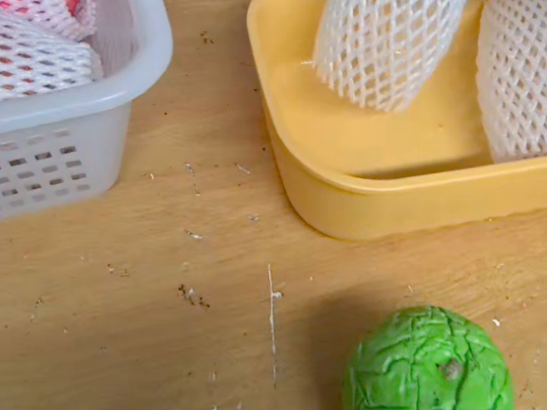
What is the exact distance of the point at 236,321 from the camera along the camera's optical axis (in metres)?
0.282

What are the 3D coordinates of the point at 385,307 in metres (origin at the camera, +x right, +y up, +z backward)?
(0.059, -0.049, -0.291)

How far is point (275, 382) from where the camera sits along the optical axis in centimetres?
26.7

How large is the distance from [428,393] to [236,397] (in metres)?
0.093

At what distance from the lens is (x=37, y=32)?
286mm

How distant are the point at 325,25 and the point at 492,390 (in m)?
0.199

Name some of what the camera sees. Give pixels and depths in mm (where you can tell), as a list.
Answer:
- tilted net (392, 13)
- bare green apple (427, 402): 207 mm
- yellow tray (360, 194): 259 mm

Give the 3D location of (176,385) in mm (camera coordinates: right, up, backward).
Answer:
(-43, -77, -264)

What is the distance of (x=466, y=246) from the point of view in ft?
1.026

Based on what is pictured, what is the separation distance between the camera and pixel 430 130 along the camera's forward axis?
352 millimetres

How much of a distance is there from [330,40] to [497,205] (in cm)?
12.5

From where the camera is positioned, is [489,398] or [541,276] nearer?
[489,398]

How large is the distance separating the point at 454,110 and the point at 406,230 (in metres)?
0.105

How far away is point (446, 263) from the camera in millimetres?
306

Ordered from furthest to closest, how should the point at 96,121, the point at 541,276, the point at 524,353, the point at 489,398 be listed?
1. the point at 541,276
2. the point at 524,353
3. the point at 96,121
4. the point at 489,398

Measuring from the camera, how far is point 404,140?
34.5cm

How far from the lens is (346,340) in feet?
0.917

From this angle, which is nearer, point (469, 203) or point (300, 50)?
point (469, 203)
